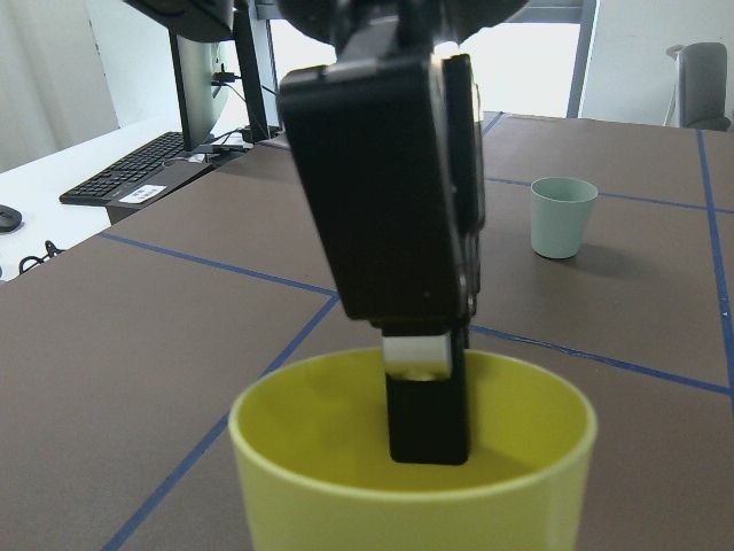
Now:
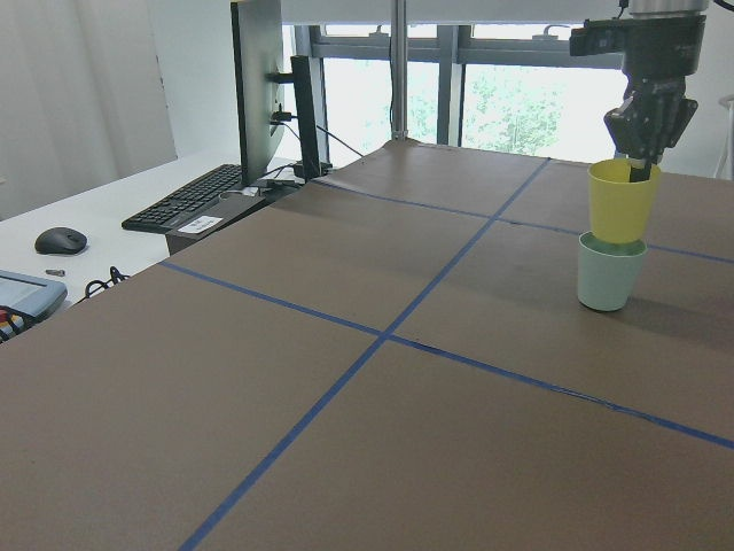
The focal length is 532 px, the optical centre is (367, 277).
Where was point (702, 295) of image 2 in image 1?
[652, 239]
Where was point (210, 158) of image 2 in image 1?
[154, 127]
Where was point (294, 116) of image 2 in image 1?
[237, 77]
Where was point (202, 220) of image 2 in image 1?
[145, 190]
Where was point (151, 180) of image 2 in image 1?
[90, 151]
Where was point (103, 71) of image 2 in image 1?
[32, 38]
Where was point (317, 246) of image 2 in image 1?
[266, 209]
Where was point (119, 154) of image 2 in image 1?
[57, 126]
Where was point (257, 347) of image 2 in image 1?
[205, 315]
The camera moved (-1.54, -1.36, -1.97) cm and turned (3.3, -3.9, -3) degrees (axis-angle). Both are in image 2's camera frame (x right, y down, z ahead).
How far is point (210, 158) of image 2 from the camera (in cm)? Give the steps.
Same point in image 1: (154, 127)
Lens distortion: small
Without the rotation = (154, 127) rotated by (-3.3, 3.9, 3) degrees = (205, 153)
Parallax in x = 205 - 210 = -5 px, too small to triangulate
Depth by eye ≈ 163.5 cm
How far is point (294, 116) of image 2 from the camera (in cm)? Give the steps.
Same point in image 1: (237, 77)
Lens distortion: small
Without the rotation = (237, 77) rotated by (-3.3, 3.9, 3) degrees = (286, 108)
Parallax in x = 286 - 294 = -8 px, too small to triangulate
Depth by eye ≈ 122.5 cm
